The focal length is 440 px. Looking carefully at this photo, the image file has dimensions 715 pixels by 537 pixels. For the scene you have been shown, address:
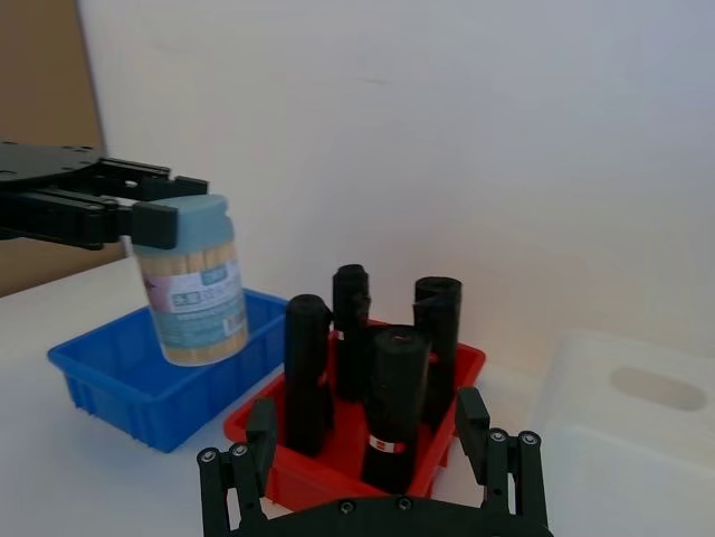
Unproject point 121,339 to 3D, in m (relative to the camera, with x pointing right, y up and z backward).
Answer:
(-0.287, -0.086, -0.535)

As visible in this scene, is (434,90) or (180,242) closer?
(180,242)

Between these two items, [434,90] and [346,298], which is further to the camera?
[434,90]

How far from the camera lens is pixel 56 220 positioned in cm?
17.5

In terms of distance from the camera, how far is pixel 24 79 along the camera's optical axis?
70.6 cm

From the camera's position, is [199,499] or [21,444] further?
[21,444]

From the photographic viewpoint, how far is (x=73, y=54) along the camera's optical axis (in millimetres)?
757

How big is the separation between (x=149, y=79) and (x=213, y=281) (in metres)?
0.669

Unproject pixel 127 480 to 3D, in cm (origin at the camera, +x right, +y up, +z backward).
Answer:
(-21.3, -19.7, -40.7)

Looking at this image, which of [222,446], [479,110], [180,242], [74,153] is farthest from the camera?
[479,110]

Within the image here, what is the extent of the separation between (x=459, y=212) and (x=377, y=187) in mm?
119

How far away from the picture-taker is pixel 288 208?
68.7cm

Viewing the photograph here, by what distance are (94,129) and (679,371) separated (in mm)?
965

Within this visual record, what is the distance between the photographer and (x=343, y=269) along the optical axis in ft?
1.538

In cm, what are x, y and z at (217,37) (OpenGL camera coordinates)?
(-20.4, 34.1, -64.3)

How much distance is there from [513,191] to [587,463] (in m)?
0.298

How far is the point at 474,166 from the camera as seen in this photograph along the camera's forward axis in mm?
528

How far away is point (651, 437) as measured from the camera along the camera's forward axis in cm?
44.2

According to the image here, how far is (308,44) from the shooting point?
58.0 cm

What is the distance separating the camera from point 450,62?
1.650 feet

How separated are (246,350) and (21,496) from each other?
0.235 m

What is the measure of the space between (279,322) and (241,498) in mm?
427

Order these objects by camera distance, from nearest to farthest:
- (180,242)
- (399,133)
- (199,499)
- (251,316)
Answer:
(180,242)
(199,499)
(399,133)
(251,316)
